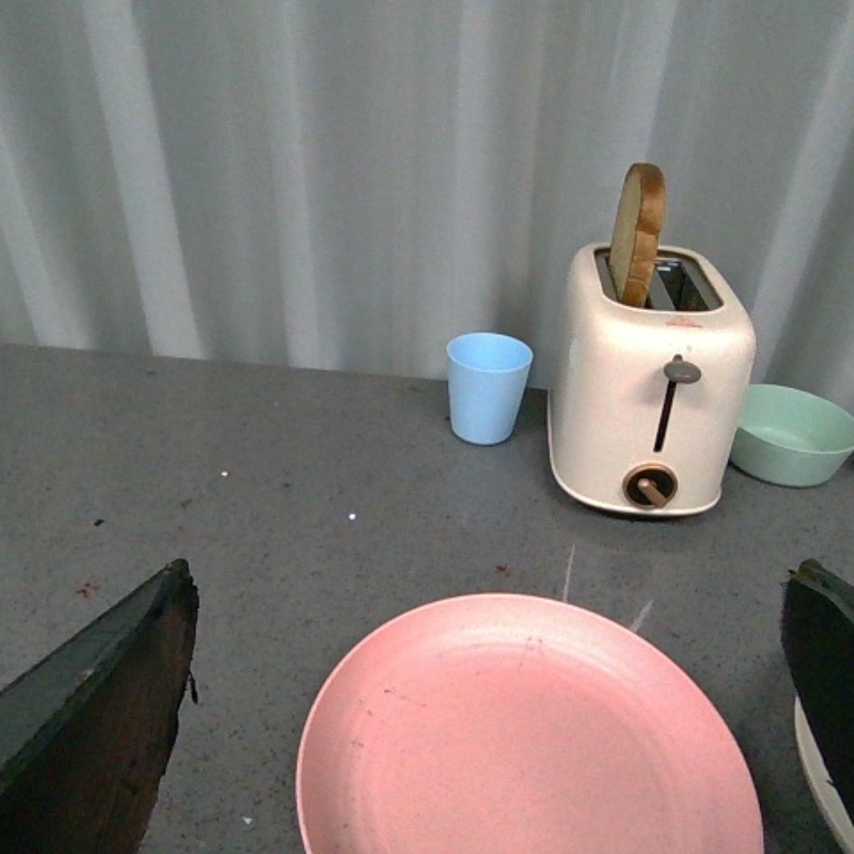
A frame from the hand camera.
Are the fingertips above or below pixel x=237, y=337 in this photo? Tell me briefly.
The fingertips appear below pixel x=237, y=337 in the photo.

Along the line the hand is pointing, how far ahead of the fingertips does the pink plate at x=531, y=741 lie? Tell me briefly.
Looks like 17.8 cm.

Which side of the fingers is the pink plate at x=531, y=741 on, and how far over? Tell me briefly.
Around 5.2 cm to the right.

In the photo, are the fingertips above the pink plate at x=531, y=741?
Yes.

